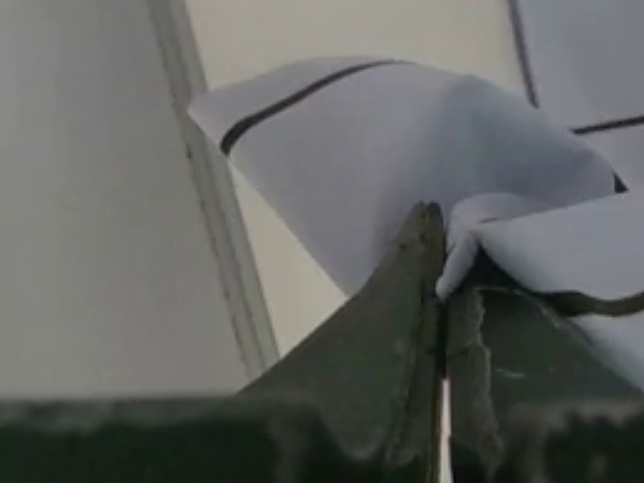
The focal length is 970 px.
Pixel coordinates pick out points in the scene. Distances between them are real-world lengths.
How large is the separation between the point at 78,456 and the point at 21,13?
425 millimetres

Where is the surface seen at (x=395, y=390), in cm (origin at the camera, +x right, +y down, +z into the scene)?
(0.6, 1.2, 8.2)

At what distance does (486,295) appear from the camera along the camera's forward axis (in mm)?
104

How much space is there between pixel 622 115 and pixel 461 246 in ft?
0.651

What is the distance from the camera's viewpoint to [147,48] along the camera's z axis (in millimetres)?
482

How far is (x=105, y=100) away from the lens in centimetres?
45.7

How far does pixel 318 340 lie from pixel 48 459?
0.198 ft

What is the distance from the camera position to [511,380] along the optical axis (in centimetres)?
8.3

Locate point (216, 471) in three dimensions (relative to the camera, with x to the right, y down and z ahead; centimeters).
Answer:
(-0.3, 0.8, 3.5)

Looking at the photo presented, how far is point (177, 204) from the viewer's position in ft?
1.575

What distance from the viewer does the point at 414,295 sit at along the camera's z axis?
10.6cm

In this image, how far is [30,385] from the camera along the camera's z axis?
40.8 centimetres

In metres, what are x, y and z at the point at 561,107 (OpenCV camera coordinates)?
(0.080, -0.044, 0.314)

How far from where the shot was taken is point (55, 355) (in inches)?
16.45

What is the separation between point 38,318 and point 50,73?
107mm

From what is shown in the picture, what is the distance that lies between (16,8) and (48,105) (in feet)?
0.144

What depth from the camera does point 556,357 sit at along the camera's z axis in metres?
0.088
